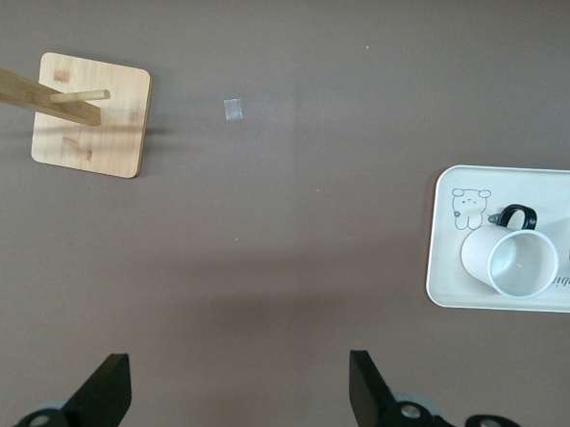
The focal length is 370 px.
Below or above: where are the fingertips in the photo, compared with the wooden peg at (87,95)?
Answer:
below
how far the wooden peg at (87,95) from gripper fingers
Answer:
34.9 centimeters
